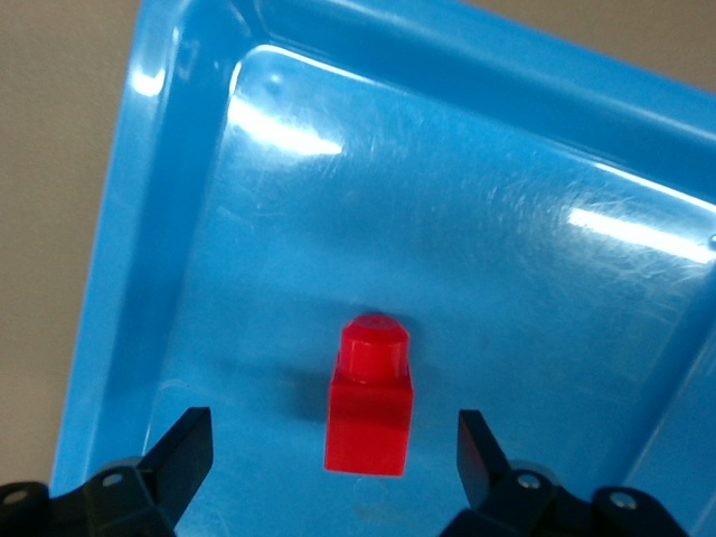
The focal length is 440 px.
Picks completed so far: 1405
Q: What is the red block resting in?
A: The red block is resting in a blue tray.
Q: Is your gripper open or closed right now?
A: It's open
Q: How far apart, point to point, are the blue tray at (448, 201) and point (17, 329)?
A: 19.2 cm
Q: Out of point (517, 425) and the small red block at (369, 403), which is closer in?
A: The small red block at (369, 403)
Q: How far does the camera sit from point (427, 312)?
A: 18.1 cm
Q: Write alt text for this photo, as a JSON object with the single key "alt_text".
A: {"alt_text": "A red toy block lies in a shiny blue tray, with two black gripper fingers at the bottom edge of the view."}
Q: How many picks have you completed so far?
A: 1405 picks
